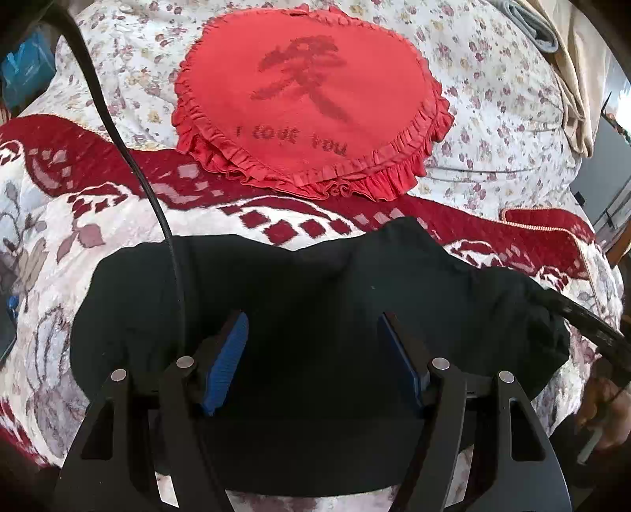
- Which is closer to where the photo was taken from, point (353, 357) or point (232, 361)?
= point (232, 361)
- What depth does the camera see point (133, 202) at in centimetres? Just the number.
= 20.7
- How far is point (478, 249) away from point (331, 275) in centimetres? Just the number.
= 26.0
- Is the camera closer to point (478, 249) than to point (462, 145)?
= yes
- What's the spatial distance between point (133, 202) and point (462, 145) in centimetres? Just the number.
= 55.3
- Work out how far point (331, 275) is from the camera's viewpoint. Measure in centimetres. Just the number.
= 16.6
- Please report the distance between the lens and point (238, 232). Measure in centimetres. Just the number.
= 21.3
